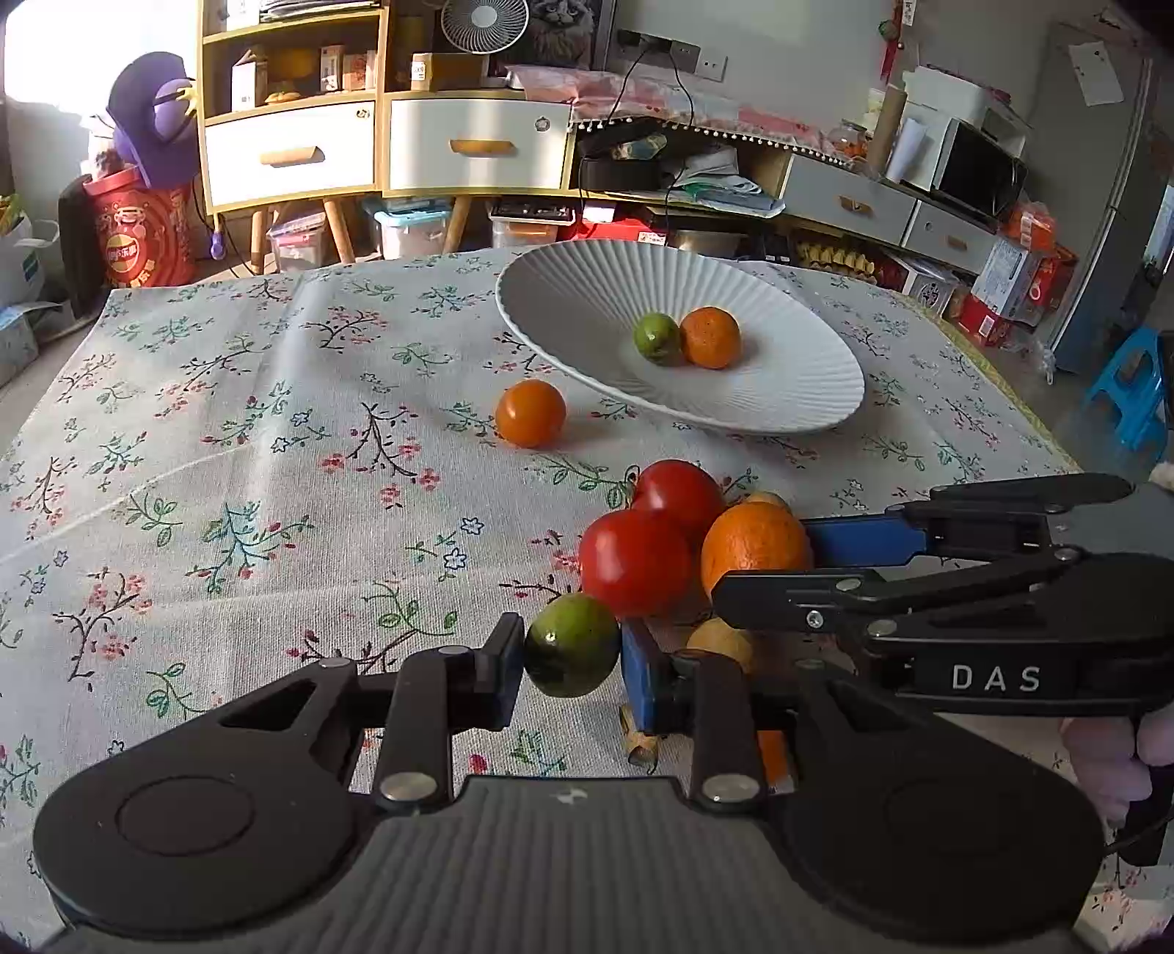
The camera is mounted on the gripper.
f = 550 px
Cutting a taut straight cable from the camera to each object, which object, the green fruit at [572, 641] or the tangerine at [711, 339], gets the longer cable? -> The tangerine
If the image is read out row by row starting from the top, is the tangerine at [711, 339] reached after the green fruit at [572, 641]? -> No
